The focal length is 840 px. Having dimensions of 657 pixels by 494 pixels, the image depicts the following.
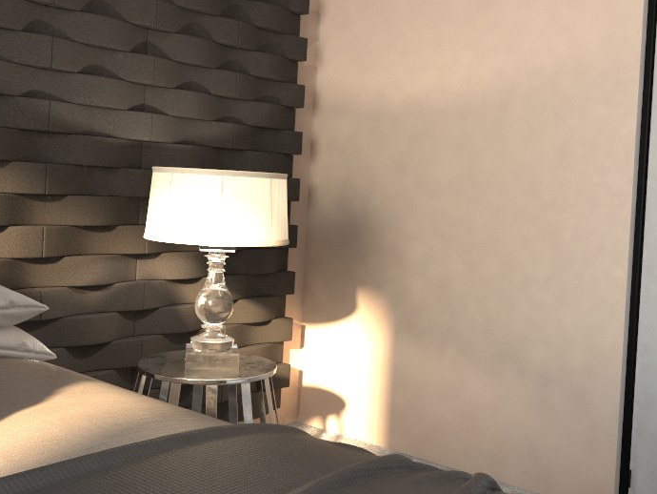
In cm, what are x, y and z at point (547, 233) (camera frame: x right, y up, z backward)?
(80, 5, -301)

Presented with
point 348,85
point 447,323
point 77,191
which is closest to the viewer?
point 77,191

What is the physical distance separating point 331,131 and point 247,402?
1.47 metres

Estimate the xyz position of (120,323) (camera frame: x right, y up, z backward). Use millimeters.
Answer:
(-725, -266, -2969)

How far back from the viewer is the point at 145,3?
289 centimetres

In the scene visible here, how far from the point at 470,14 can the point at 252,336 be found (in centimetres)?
156

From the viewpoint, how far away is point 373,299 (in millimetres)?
3539

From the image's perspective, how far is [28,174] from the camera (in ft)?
8.60

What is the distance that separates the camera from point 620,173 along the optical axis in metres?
2.83

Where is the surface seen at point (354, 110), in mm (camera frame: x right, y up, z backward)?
(113, 589, -3581)

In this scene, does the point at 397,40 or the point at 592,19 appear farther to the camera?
the point at 397,40

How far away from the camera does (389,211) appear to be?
137 inches

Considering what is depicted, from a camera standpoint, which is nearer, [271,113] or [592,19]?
[592,19]

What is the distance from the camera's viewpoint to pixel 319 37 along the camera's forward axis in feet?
12.1

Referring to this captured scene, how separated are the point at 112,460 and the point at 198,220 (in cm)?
128

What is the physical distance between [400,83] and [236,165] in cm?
75

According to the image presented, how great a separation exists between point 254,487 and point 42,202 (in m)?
1.74

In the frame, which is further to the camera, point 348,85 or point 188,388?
point 348,85

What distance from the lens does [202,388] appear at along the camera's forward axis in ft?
9.88

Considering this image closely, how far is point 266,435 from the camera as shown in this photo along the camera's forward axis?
153 centimetres

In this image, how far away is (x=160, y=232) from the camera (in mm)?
2562

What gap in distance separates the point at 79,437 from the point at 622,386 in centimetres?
200

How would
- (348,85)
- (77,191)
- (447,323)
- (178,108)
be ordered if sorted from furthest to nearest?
(348,85)
(447,323)
(178,108)
(77,191)
